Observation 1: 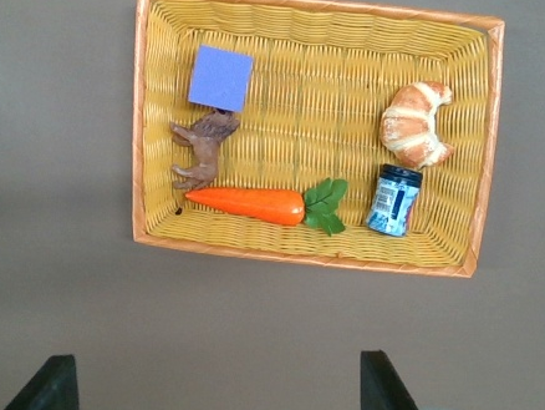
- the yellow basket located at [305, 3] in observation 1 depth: 49 centimeters
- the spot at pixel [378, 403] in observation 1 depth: 13 centimeters
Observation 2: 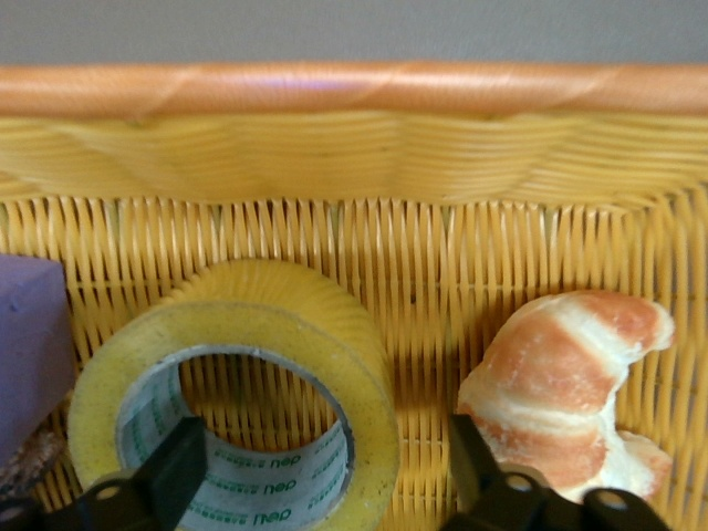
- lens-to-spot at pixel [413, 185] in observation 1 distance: 56 centimeters
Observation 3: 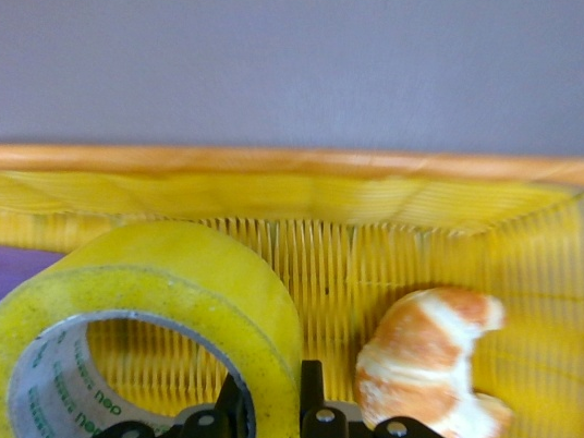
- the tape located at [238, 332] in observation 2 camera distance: 13 centimeters
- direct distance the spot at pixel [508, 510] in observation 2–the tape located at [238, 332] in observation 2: 9 centimeters
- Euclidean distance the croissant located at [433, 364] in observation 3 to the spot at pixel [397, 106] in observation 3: 14 centimeters
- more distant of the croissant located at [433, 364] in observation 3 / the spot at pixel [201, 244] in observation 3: the croissant located at [433, 364] in observation 3
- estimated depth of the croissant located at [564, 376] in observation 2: 14 centimeters
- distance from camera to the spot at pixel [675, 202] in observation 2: 15 centimeters
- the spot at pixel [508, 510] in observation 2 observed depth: 9 centimeters
